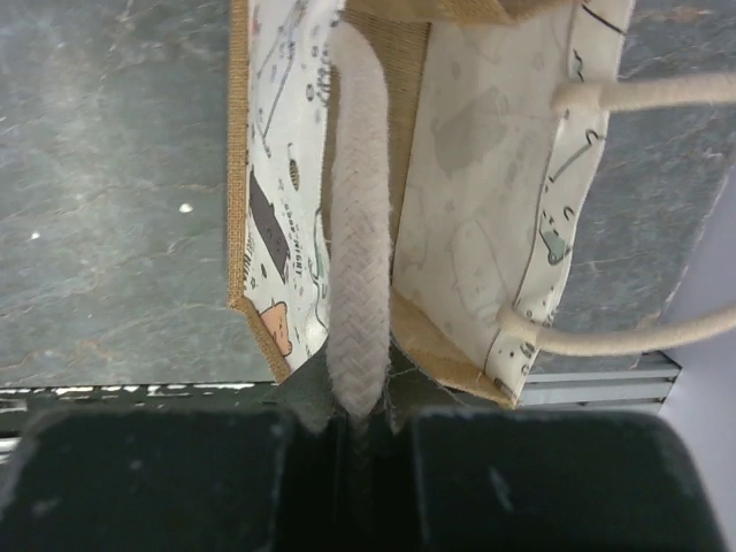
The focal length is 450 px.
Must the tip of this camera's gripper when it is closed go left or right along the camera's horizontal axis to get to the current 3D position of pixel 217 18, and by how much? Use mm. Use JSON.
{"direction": "left", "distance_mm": 89}

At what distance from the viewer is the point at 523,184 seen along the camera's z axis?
0.218 meters

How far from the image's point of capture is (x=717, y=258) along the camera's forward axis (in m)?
0.457

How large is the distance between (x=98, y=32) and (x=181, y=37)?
4.5 cm

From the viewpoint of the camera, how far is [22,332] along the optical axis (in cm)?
32.1

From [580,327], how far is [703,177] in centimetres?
17.4

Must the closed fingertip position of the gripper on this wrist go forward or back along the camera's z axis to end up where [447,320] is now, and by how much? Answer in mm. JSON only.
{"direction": "forward", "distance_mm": 130}

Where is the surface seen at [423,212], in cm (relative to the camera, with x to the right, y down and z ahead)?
(3.7, -4.4, 30.0)

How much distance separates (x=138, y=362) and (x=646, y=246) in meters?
0.463

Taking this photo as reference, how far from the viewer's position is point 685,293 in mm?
467

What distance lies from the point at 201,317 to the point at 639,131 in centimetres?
38.8

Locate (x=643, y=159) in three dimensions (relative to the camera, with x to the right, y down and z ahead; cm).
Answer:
(23.7, -10.2, 38.3)

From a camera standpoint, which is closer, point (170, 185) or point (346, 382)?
point (346, 382)

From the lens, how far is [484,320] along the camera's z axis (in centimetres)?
24.8

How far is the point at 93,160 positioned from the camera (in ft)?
0.934

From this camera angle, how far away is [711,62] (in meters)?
0.359

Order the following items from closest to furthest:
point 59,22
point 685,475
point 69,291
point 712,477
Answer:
1. point 685,475
2. point 59,22
3. point 69,291
4. point 712,477

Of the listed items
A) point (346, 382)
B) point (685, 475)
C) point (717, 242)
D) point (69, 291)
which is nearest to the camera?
point (685, 475)

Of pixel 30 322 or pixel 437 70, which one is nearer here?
pixel 437 70

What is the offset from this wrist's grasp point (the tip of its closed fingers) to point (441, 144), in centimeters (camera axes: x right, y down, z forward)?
(4.7, -10.0, 12.9)

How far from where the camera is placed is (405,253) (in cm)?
32.4

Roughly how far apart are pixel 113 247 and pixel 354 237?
0.935ft

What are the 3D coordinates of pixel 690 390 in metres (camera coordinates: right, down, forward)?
(0.362, 0.127, 0.499)

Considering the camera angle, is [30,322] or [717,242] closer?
[30,322]

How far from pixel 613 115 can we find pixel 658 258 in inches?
6.31

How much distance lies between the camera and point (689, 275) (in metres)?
0.457

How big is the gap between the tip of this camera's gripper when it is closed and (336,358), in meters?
0.062
